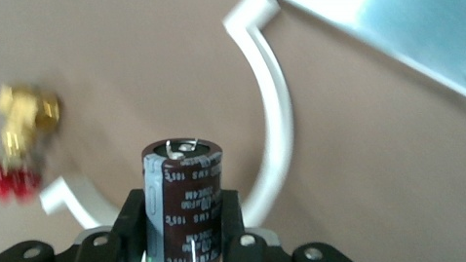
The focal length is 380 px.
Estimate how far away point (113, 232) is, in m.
0.123
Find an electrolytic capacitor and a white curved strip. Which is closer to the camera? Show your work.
Electrolytic capacitor: at (180, 166), depth ≈ 13.2 cm
White curved strip: at (258, 7), depth ≈ 18.5 cm
Depths: 13.2 < 18.5
Answer: electrolytic capacitor
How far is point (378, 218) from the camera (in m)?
0.194
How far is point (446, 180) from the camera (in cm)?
18.1
